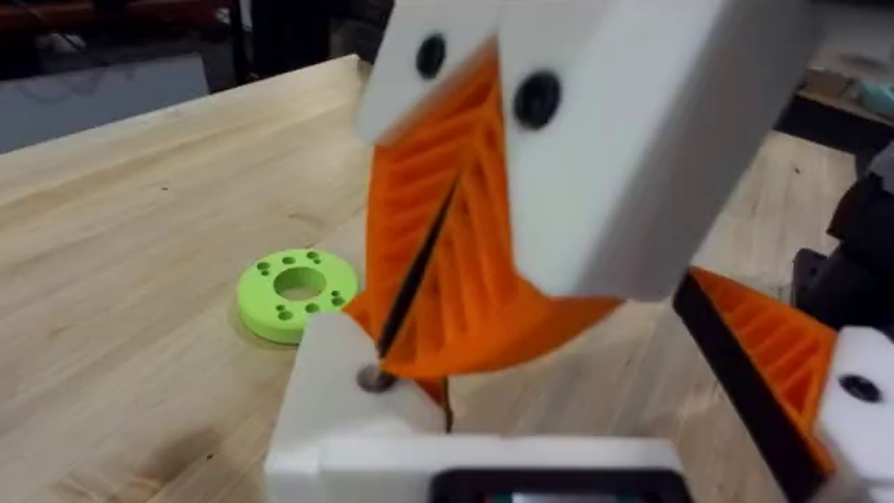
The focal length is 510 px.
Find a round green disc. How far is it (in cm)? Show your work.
Position in the image: (299, 284)
Endpoints: (248, 325), (335, 255)
Apparent size = √((335 - 248)² + (325 - 255)²) = 112 px
True size ≈ 8.9 cm
Depth = focal length × true size / apparent size = 510 × 8.9 / 112 = 40.5 cm
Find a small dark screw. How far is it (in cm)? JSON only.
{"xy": [538, 95], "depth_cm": 10.2}
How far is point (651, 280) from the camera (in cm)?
10.9
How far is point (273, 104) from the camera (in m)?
0.672
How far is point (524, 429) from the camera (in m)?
0.332
